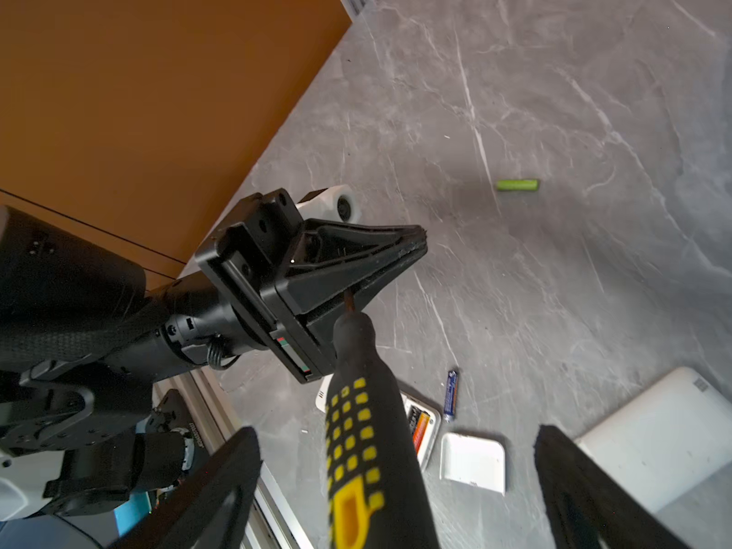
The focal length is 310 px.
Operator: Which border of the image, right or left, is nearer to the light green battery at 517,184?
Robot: right
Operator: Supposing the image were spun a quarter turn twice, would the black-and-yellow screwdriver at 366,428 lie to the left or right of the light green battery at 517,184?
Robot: right
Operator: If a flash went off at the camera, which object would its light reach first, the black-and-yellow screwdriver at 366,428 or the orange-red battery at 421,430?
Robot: the black-and-yellow screwdriver
